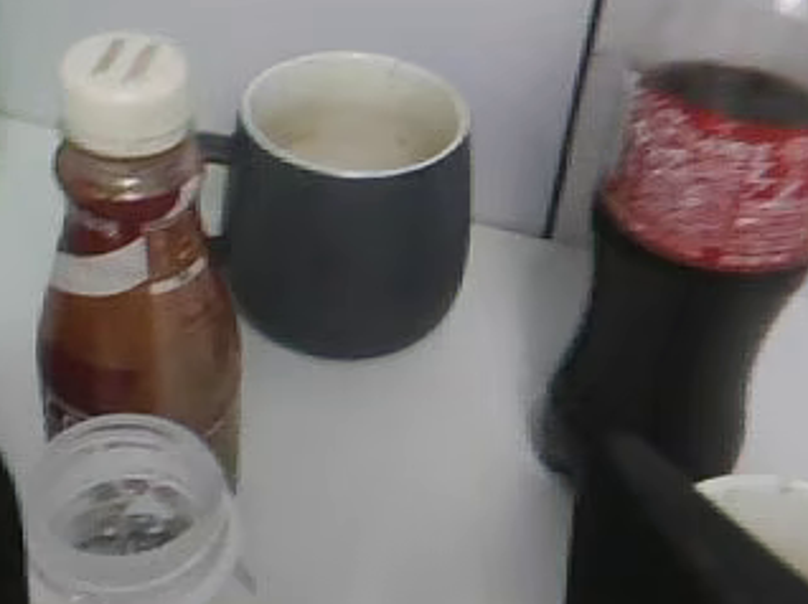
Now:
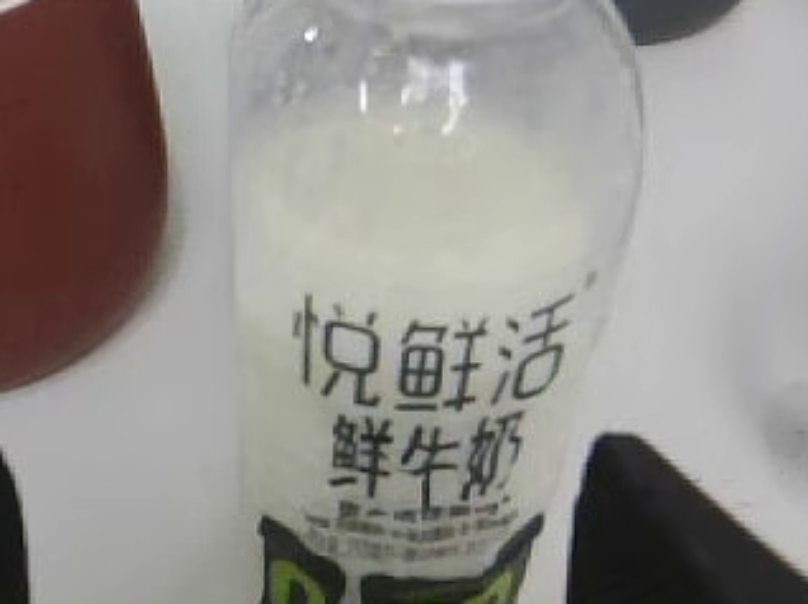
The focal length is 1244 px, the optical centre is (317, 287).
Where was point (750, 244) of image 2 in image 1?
[435, 547]
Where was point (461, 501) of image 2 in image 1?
out of view
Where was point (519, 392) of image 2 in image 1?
out of view
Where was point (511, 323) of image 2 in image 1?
out of view
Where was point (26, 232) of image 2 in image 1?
out of view
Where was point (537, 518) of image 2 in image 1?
out of view
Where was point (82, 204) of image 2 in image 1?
out of view
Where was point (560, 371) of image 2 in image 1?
out of view
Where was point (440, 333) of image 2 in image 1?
out of view
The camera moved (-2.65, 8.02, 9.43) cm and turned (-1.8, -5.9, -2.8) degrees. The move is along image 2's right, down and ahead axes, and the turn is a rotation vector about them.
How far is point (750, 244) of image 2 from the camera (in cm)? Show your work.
In image 1: (435, 547)
Lens distortion: small
With the camera's turn undone = (435, 547) rotated by (1.8, 5.9, 2.8) degrees = (553, 519)
Disparity in y = 519 - 244 = 275 px
Pixels from centre = 519 - 287 = 232 px
Depth = (focal length · move down - pixels from centre · move ahead) / disparity = (1244 · 8.02 - 232 · 9.43) / 275 = (9976.88 - 2187.76) / 275 = 7789.12 / 275 = 28.3 cm
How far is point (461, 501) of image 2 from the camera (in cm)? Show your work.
In image 1: out of view, so can't triangulate
Depth ≈ 16.6 cm
